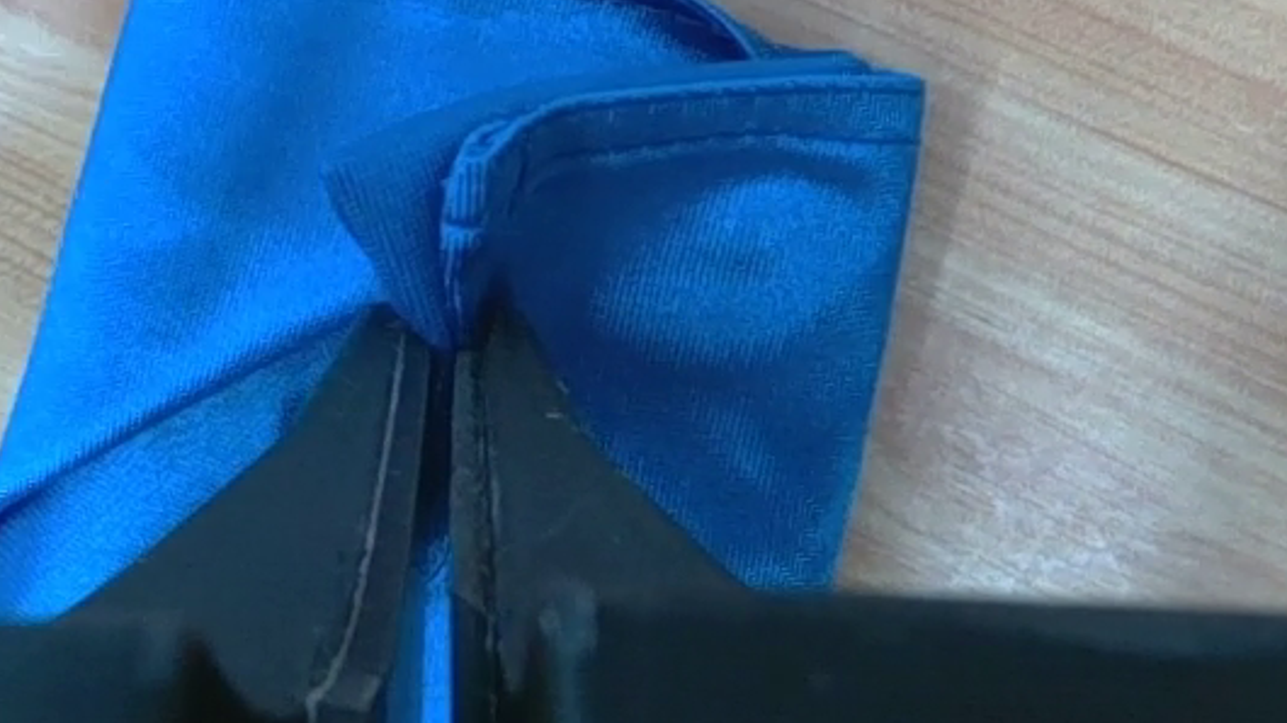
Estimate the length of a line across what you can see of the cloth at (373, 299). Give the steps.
Real size ≈ 9.1 cm
Edge pixels: (65, 230), (868, 411)
Apparent size = √((868 − 65)² + (411 − 230)²) = 823 px
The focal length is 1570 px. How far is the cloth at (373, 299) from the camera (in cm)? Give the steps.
Depth = focal length × real size / apparent size = 1570 × 9.1 / 823 = 17.4 cm
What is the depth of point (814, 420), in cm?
16.6
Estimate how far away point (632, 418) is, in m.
0.157
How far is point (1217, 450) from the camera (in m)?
0.161
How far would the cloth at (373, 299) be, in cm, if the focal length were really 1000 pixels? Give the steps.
Depth = focal length × real size / apparent size = 1000 × 9.1 / 823 = 11.1 cm
